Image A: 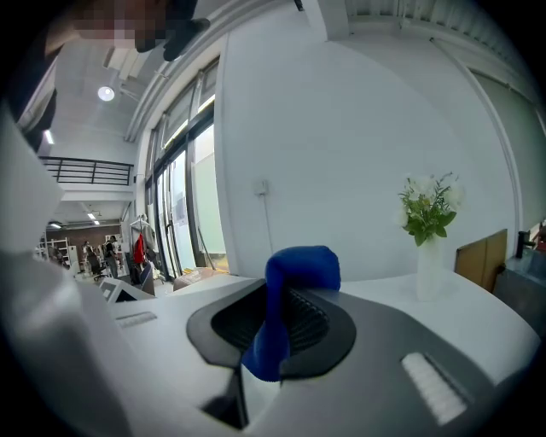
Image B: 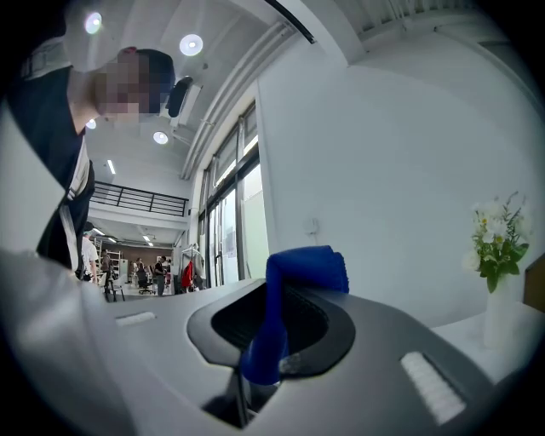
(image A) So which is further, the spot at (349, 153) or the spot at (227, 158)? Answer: The spot at (227, 158)
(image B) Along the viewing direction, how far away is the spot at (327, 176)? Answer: 27.6 inches
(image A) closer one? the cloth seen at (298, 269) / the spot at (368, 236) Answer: The cloth seen at (298, 269)
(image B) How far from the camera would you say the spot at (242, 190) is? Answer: 80.9 inches
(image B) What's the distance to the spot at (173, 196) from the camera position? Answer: 173.0 inches
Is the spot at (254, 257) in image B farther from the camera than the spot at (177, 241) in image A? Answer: No
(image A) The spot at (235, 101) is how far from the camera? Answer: 33.2 inches
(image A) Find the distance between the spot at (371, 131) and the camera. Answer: 18.9 inches
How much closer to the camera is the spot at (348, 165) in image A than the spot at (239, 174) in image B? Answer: 61.0 inches
